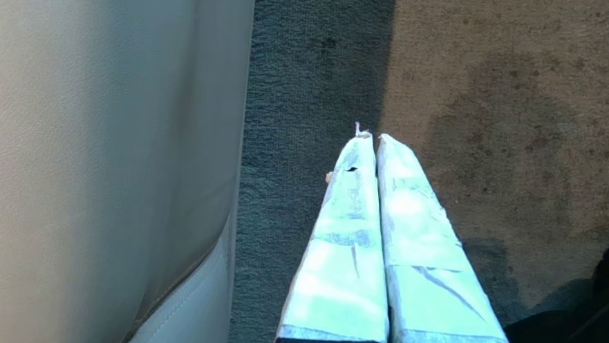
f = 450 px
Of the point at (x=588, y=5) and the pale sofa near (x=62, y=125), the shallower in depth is the pale sofa near (x=62, y=125).
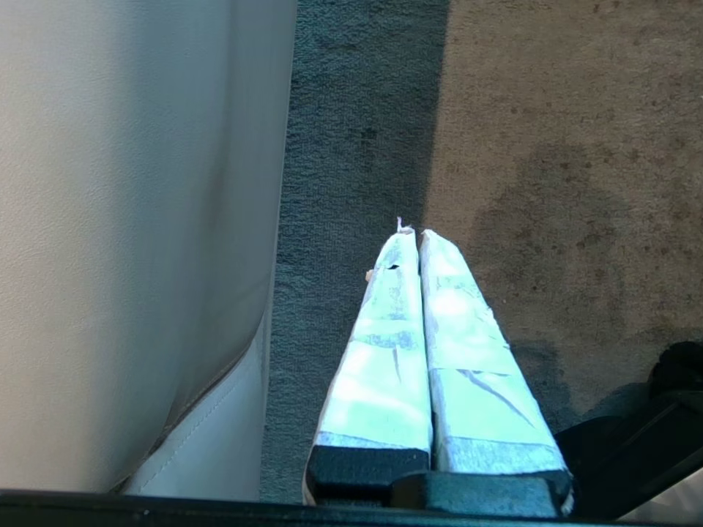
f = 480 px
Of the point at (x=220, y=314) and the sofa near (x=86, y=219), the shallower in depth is the sofa near (x=86, y=219).
